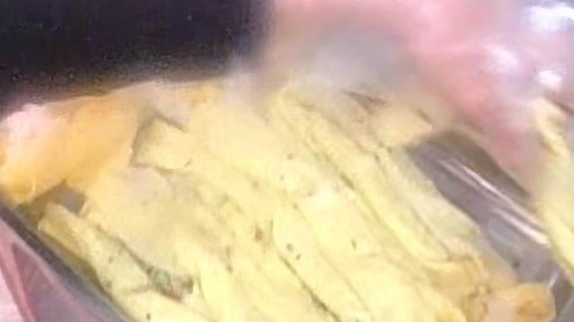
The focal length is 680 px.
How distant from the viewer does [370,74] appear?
14.20 inches

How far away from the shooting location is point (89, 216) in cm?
43.2

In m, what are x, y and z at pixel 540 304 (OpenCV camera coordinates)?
(0.149, 0.088, 0.436)

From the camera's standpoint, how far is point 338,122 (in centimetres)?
50.5

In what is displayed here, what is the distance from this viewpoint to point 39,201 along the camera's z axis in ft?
1.471

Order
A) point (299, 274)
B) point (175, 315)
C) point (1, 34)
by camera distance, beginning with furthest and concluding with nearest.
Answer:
point (299, 274) → point (175, 315) → point (1, 34)

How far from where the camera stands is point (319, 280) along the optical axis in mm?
437

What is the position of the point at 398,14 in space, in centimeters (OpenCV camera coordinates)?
(4.9, -6.6, 33.8)

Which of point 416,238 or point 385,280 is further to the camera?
point 416,238

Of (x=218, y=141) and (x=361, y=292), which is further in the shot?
(x=218, y=141)

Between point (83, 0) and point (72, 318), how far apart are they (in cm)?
62.8

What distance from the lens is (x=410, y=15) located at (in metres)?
0.338

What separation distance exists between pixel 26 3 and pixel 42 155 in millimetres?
140

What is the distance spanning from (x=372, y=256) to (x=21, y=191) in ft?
0.746

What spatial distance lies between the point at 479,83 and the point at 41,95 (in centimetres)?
22.0

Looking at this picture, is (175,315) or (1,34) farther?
(175,315)

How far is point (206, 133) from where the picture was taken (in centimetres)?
48.4

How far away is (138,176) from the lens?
460 mm

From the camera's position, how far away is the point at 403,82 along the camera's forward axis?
35.8cm

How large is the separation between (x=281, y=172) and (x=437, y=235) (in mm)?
112

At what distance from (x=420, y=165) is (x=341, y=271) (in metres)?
0.109

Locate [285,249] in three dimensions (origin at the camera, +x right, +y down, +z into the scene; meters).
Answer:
(-0.002, 0.058, 0.445)

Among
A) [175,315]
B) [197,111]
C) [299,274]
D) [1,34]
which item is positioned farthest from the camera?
[197,111]
